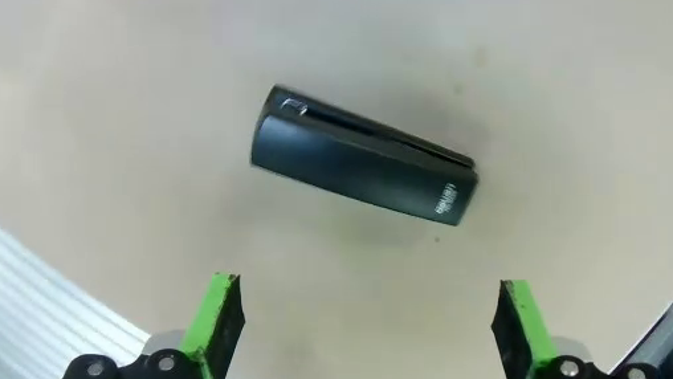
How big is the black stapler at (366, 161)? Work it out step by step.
True size ≈ 11.0 cm
Edges: (257, 122), (469, 199)
Size in pixels = √((469 − 257)² + (199 − 122)²) = 226 px
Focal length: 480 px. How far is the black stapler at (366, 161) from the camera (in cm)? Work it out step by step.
Depth = focal length × true size ÷ size in pixels = 480 × 11.0 ÷ 226 = 23.4 cm
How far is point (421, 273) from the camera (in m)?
0.28
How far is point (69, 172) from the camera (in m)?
0.29
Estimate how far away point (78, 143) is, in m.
0.29
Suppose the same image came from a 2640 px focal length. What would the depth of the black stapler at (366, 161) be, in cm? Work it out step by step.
Depth = focal length × true size ÷ size in pixels = 2640 × 11.0 ÷ 226 = 128.5 cm
